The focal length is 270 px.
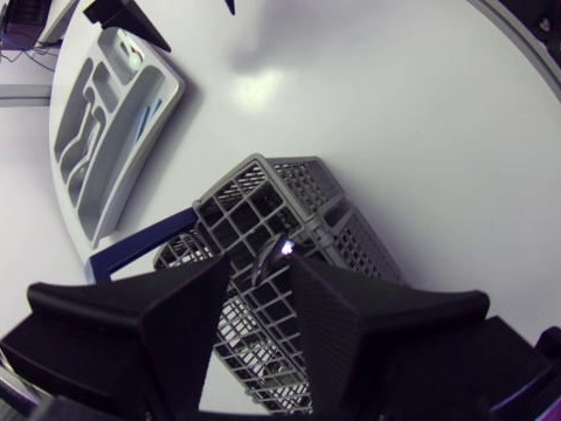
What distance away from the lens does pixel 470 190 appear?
0.200 metres

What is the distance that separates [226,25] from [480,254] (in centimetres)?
38.3

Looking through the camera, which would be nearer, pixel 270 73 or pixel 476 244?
pixel 476 244

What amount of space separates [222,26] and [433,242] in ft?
1.116

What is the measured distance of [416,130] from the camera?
0.211 metres

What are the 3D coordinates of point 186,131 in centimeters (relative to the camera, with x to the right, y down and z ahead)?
(-12.2, -10.2, 31.9)

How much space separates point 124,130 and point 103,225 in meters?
0.165

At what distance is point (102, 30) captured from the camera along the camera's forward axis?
0.319 meters

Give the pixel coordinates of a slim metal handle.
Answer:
(267, 257)

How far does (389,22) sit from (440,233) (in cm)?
20.8

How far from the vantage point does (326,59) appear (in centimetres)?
22.8

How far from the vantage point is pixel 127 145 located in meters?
0.375

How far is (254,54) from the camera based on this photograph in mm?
257

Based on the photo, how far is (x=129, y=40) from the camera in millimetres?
331

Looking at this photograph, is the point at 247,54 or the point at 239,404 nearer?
the point at 247,54

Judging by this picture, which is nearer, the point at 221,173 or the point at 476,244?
the point at 476,244

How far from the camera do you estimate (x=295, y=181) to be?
17.0 cm

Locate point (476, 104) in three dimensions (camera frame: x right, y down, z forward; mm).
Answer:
(182, -92, 180)
